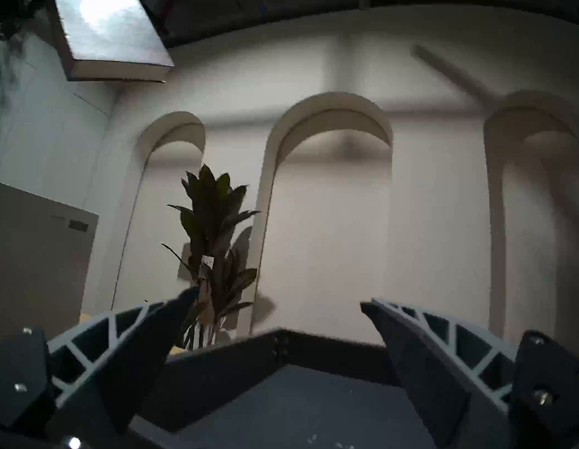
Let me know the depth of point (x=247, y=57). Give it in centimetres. 205 centimetres
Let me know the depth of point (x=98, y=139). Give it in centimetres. 228 centimetres
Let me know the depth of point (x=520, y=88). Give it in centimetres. 135 centimetres
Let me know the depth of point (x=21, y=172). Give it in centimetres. 164 centimetres
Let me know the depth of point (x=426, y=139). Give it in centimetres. 146 centimetres
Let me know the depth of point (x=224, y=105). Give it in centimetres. 198 centimetres
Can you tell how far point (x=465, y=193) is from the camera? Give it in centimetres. 133 centimetres
